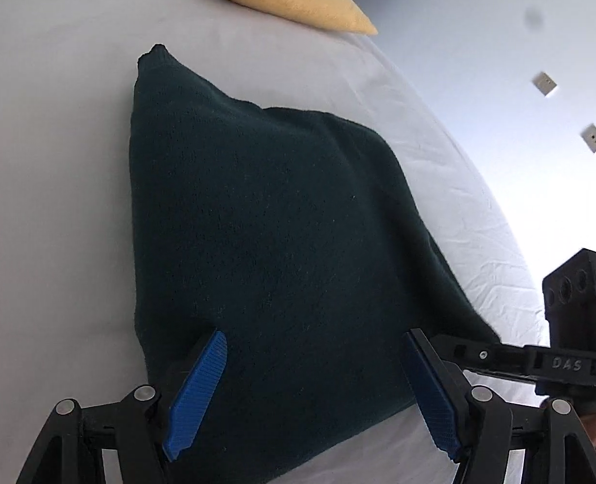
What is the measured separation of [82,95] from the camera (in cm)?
31.3

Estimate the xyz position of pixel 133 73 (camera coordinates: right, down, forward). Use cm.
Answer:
(-27.1, -27.9, 38.2)

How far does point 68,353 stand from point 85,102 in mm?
332

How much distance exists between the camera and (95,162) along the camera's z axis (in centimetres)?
28.2

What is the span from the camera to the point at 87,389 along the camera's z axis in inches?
6.88

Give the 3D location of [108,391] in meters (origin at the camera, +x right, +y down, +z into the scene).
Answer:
(-0.154, 0.116, 0.183)

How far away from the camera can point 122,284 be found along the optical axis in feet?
0.783

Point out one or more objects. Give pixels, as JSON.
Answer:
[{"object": "white bed sheet", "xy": [30, 183]}]

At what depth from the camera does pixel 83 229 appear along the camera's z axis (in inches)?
9.56

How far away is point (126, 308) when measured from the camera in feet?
0.752

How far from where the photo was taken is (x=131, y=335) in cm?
21.9

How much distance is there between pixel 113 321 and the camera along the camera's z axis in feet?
0.714
